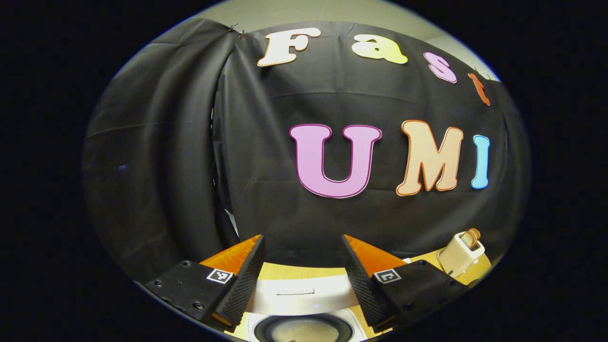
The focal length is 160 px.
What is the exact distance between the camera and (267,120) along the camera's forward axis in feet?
1.61

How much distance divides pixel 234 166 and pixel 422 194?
0.69 metres

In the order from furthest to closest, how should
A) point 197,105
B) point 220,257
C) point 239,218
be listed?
1. point 239,218
2. point 197,105
3. point 220,257

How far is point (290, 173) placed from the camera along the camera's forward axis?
1.686 feet

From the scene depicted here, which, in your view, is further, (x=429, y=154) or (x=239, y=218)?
(x=239, y=218)

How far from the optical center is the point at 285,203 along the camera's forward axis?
0.53 meters

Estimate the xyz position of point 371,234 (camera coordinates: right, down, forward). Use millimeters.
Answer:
(259, 266, 508)

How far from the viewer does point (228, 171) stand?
1.629 feet

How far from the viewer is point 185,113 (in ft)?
1.14

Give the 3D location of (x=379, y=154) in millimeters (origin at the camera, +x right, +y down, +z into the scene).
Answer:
(234, -72, 435)

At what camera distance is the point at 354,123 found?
1.412 feet

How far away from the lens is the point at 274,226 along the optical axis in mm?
546

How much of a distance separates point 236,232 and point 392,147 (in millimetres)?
706

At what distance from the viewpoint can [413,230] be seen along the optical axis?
469 millimetres

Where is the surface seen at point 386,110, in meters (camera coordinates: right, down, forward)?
(0.257, -0.228, 0.388)

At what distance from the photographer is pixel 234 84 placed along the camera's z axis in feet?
1.46

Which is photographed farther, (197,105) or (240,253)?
(197,105)

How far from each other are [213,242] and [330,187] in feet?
1.68

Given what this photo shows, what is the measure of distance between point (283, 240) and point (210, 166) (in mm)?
422

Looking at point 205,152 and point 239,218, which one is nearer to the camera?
point 205,152

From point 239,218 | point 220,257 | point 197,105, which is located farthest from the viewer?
point 239,218

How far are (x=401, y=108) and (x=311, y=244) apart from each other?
0.64 metres

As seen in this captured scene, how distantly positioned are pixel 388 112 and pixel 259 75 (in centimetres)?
49.9
